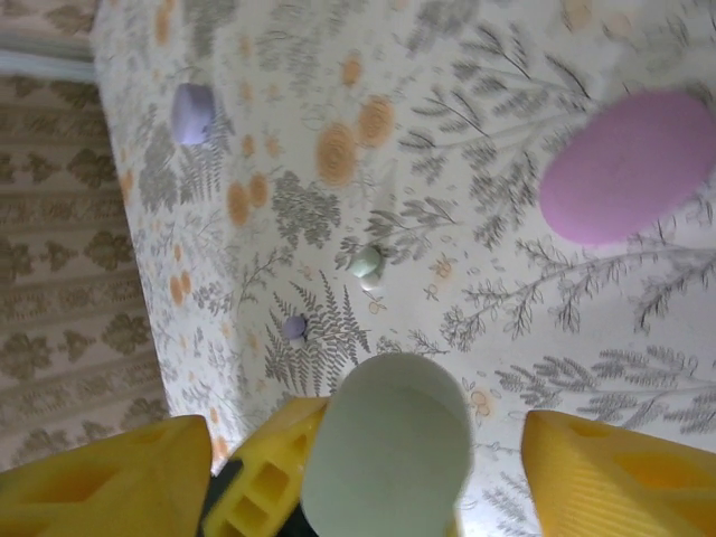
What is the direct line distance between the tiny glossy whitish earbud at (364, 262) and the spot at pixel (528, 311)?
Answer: approx 10.3 centimeters
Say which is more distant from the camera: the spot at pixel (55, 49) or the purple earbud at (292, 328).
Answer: The spot at pixel (55, 49) is the farther one.
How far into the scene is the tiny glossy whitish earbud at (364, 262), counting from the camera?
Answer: It's roughly 27.0 centimeters from the lens.
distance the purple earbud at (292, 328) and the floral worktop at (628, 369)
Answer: About 23.3 centimeters apart.
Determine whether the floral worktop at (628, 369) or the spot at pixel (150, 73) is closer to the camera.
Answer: That's the floral worktop at (628, 369).
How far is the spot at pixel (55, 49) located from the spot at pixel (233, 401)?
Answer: Approximately 64.9 centimeters.
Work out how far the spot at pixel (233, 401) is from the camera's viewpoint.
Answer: Roughly 47.9 centimeters.
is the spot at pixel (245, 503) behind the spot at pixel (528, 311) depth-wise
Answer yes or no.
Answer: no
